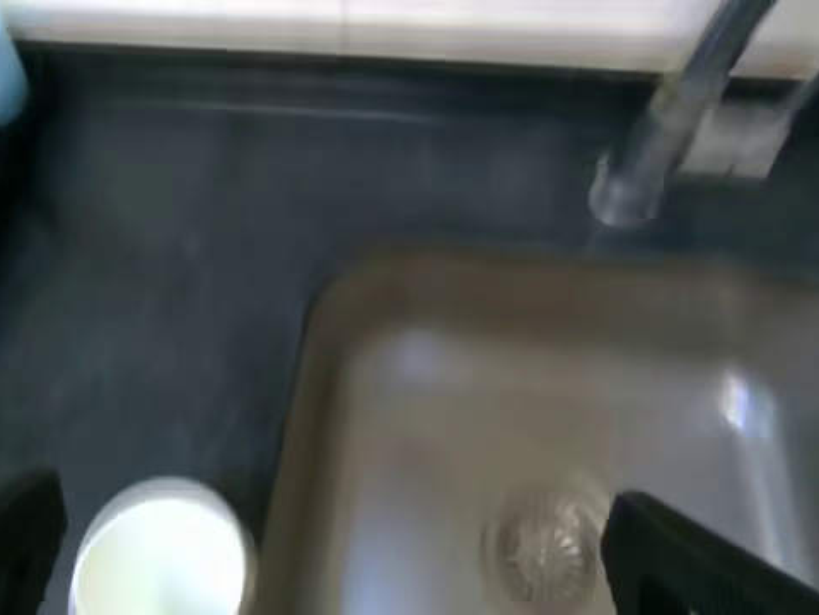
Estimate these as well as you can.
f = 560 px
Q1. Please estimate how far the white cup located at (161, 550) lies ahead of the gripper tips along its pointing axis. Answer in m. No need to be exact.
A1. About 0.10 m

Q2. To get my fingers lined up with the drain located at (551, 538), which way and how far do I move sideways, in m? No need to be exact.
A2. Right: 0.13 m

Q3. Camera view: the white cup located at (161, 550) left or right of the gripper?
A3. Left

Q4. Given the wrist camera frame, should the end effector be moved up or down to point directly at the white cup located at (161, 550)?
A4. Down

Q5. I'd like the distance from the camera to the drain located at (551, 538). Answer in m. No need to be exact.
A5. About 0.33 m

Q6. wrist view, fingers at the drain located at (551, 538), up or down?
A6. Down

